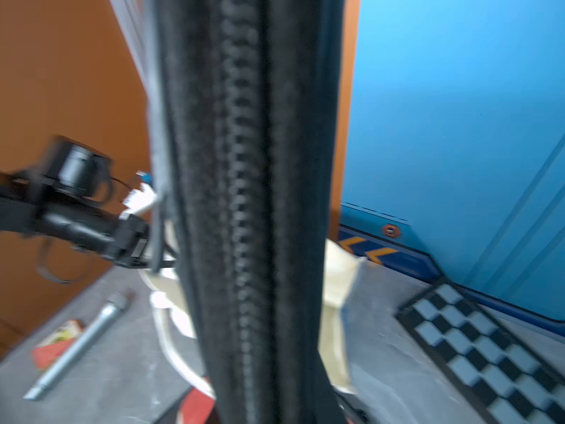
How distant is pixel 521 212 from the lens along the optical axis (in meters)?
0.442

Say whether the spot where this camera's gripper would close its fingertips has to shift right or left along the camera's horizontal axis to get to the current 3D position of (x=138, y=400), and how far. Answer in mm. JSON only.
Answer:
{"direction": "left", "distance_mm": 297}

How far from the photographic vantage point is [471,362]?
1.514 feet

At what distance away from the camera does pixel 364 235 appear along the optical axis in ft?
2.201

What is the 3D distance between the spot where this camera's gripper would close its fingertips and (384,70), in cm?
47.6

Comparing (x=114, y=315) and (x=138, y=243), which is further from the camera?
(x=114, y=315)

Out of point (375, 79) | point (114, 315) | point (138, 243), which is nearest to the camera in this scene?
point (138, 243)

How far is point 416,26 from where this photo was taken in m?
0.371

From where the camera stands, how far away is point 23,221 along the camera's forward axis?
0.946ft

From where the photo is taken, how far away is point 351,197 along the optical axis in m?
0.627

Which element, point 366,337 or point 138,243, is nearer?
point 138,243

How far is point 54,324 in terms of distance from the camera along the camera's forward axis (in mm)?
623

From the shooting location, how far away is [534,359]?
458 millimetres

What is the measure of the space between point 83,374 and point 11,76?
0.626 m

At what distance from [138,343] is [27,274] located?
0.340 m

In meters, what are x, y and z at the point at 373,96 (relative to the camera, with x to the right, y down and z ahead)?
(0.176, -0.210, 0.462)

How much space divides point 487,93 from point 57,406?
97.1 centimetres

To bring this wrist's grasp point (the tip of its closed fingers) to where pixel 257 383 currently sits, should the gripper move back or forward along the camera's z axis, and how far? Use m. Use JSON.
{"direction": "back", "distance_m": 0.042}

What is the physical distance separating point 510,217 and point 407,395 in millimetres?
370

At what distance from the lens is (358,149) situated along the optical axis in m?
0.543

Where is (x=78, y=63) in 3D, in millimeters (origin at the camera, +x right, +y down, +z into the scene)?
(-505, -342, 570)

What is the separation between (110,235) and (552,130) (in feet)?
2.183

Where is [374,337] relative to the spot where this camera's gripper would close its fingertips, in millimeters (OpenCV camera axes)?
(208, 213, 444)

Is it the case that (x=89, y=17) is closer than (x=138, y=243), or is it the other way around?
(x=138, y=243)

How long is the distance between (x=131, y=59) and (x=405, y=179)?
2.589 feet

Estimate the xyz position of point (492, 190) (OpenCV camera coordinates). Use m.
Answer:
(0.389, -0.037, 0.449)

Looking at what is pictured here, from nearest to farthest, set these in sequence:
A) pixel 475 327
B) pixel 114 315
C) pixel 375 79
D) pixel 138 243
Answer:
pixel 138 243 < pixel 375 79 < pixel 475 327 < pixel 114 315
